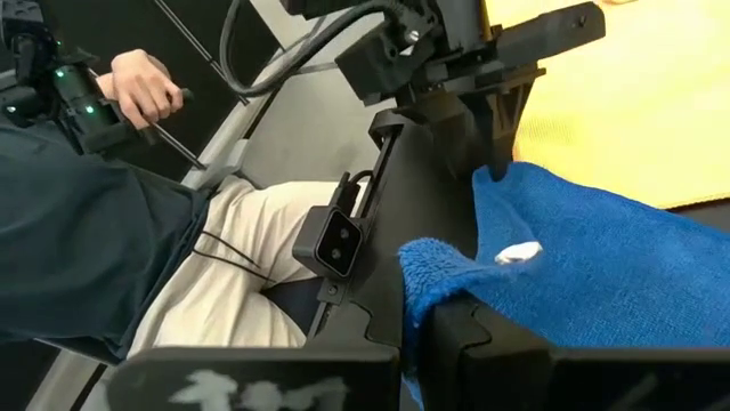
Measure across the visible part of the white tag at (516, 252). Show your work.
Physical size: about 2.8 cm
Edges: (495, 256), (541, 248)
Size in pixels = sqrt((541 - 495)^2 + (256 - 248)^2) = 47 px
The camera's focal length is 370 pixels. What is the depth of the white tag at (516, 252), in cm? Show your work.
Depth = focal length * physical size / size in pixels = 370 * 2.8 / 47 = 22.0 cm
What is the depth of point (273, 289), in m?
0.79
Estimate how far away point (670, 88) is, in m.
0.25
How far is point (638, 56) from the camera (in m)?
0.28
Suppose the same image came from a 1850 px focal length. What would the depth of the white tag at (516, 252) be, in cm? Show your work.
Depth = focal length * physical size / size in pixels = 1850 * 2.8 / 47 = 110.2 cm
